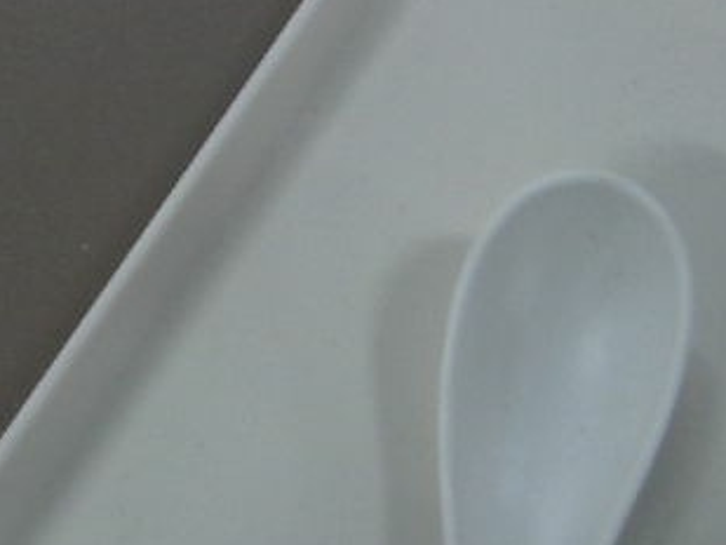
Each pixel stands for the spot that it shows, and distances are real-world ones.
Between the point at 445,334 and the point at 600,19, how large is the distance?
0.210 feet

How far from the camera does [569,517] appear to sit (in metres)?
0.181

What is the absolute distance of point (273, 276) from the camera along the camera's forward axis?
18.7cm

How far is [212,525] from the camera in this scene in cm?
18.0

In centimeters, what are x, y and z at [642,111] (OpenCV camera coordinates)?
(4.9, -2.8, 19.4)

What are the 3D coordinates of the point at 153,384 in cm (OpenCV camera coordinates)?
(-3.5, 1.9, 18.3)

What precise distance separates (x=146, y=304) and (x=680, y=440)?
0.296 feet

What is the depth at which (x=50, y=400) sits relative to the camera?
0.179 m

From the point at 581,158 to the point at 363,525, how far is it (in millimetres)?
72

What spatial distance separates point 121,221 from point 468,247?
0.197ft

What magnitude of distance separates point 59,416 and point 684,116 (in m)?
0.119

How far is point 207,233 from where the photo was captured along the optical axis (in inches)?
7.33

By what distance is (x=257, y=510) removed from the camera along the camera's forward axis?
0.180 meters

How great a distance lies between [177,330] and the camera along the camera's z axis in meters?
0.184

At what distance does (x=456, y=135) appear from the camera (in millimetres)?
192

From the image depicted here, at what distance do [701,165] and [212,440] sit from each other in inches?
3.77

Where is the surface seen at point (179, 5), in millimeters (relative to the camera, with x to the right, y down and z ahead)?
(-33, -49, 194)

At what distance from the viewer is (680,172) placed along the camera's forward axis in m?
0.192
